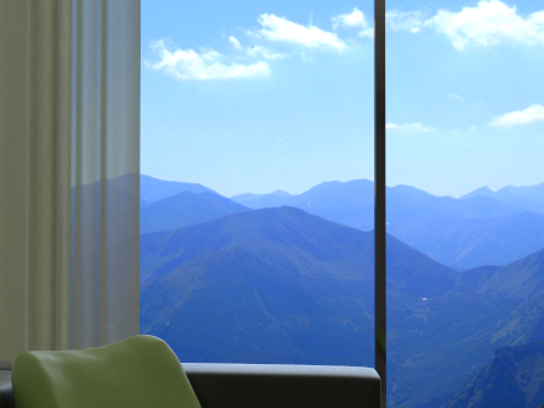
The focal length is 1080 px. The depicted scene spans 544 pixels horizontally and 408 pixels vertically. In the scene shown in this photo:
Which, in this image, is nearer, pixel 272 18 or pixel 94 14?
pixel 94 14

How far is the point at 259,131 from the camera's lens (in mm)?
10944

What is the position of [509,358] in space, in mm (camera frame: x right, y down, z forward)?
(2278, 1498, 10705)

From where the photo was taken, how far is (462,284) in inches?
426

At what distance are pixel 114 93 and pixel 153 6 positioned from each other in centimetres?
641

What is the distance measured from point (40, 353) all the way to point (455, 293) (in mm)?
8958

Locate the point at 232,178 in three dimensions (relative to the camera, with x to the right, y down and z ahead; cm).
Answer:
(-40, -25, 1089)

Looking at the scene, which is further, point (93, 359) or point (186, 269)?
point (186, 269)

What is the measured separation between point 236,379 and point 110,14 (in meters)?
2.65

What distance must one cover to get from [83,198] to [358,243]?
21.4 feet

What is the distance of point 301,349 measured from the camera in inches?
427

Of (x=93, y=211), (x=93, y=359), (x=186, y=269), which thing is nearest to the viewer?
(x=93, y=359)

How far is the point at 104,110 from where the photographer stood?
15.3ft

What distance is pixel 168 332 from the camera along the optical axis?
35.1 ft

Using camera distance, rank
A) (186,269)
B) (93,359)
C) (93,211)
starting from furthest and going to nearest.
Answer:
(186,269)
(93,211)
(93,359)

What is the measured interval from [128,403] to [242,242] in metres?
8.68

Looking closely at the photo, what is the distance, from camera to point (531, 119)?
10.8 m

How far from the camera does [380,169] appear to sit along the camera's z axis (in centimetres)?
477

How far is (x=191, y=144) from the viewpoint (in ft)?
35.6

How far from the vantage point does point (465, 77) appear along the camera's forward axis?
10934 millimetres

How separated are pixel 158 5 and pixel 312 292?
10.7ft

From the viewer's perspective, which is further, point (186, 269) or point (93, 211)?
point (186, 269)

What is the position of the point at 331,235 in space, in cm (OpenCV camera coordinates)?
(59, 31, 1092)
